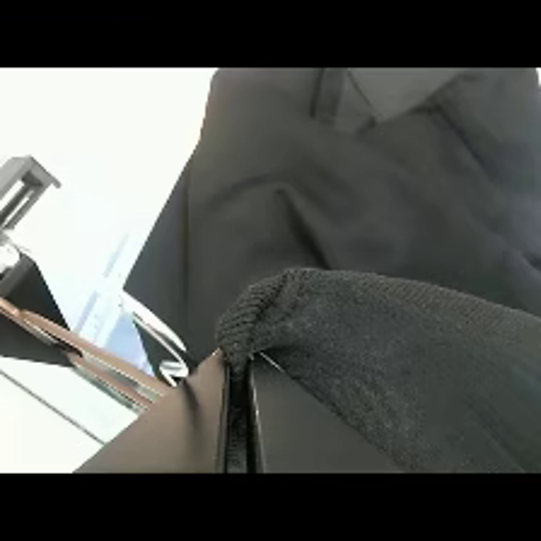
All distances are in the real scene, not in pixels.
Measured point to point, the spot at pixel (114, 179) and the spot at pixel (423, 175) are 0.288 m apart.
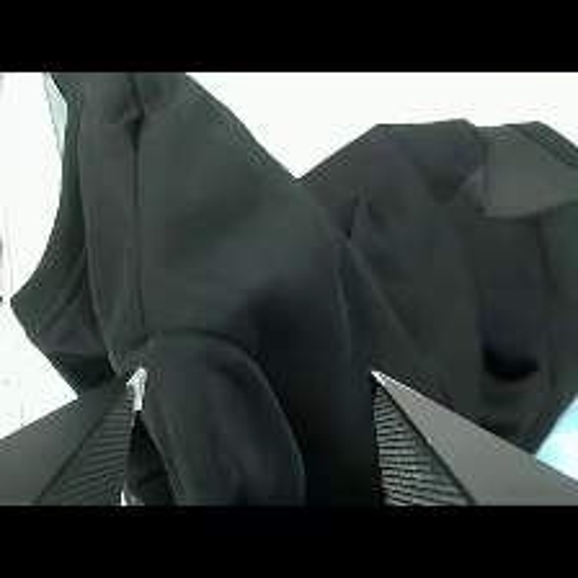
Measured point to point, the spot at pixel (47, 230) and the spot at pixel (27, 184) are 0.136 m apart.
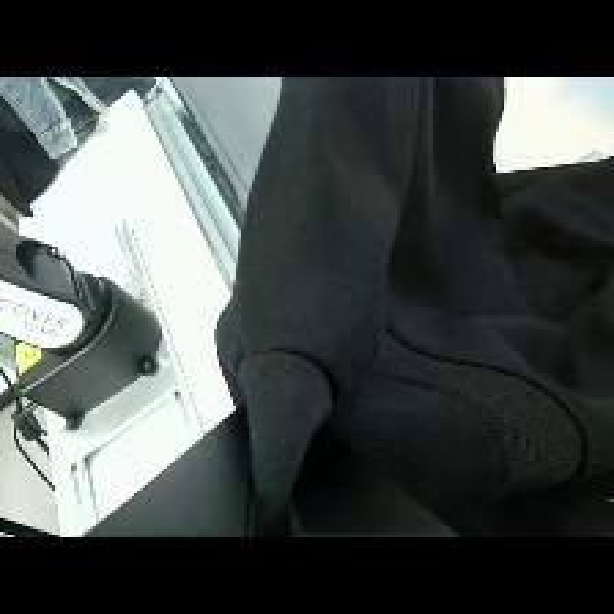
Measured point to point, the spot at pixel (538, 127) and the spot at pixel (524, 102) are 0.037 m apart.
